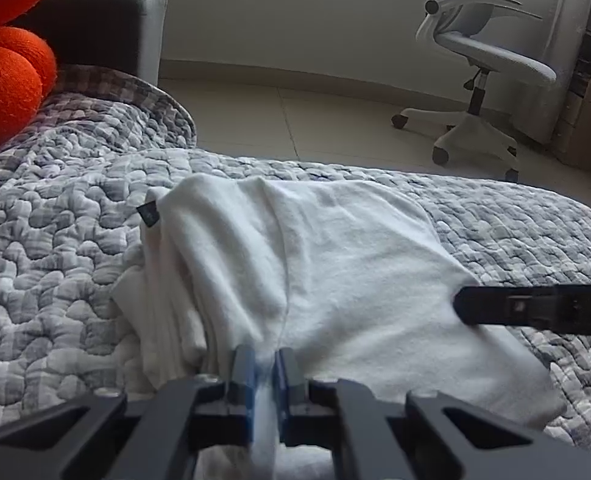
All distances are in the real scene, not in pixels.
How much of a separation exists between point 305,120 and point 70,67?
4.320 ft

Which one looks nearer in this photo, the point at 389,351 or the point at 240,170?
the point at 389,351

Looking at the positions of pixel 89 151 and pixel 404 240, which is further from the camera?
pixel 89 151

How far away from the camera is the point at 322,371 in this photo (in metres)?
0.164

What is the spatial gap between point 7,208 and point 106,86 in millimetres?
337

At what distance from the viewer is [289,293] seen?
0.186m

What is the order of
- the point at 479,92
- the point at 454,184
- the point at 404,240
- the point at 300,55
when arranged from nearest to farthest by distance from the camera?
the point at 404,240 < the point at 454,184 < the point at 479,92 < the point at 300,55

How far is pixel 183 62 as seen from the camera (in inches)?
77.44

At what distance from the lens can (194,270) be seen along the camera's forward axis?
175 mm

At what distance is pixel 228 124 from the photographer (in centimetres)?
161.5

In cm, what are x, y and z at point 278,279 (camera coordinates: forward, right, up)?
(18.9, -0.7, -1.6)

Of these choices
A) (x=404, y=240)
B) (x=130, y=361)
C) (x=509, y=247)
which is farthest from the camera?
(x=509, y=247)

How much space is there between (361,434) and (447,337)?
11.9 centimetres

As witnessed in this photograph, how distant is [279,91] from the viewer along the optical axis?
6.706ft

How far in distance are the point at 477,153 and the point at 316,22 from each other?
3.091 feet

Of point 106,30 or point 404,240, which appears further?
point 106,30

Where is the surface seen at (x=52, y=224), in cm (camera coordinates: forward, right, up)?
(25.2, -14.9, 1.0)

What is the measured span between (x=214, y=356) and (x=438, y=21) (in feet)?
5.447

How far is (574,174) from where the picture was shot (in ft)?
6.569

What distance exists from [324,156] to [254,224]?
133.9 cm

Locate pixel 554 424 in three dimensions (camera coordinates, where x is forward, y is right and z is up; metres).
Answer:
(0.197, 0.139, -0.095)

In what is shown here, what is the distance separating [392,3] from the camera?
1.945 metres

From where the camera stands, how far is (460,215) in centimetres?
37.7
